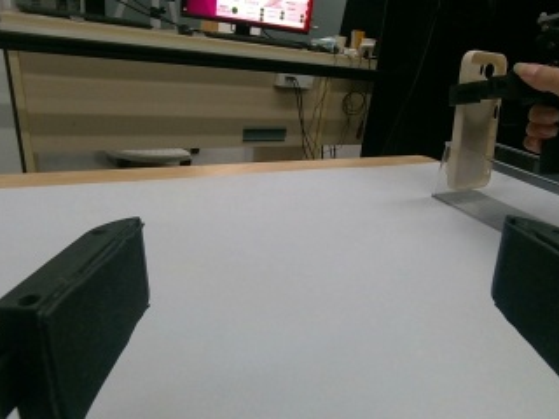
Give me the range from the camera to the surface at (62,144). In cm, please. Round it. Digits only.
132

I'd like to know which is nearer the camera: the surface at (231,180) or the surface at (175,276).
surface at (175,276)

Which is further into the scene, the surface at (198,362) or the surface at (418,54)?
surface at (418,54)

How far off is the surface at (200,384) from whoever took this picture in cm? Round it. Digits only.
19

camera to the surface at (82,77) distance pls
In cm, please. Round it. Digits only.
125

